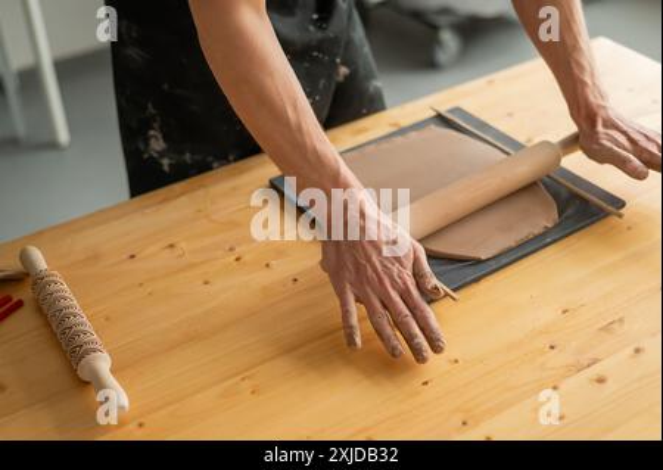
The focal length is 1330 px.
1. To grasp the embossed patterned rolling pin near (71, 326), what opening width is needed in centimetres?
4
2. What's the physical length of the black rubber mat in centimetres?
42
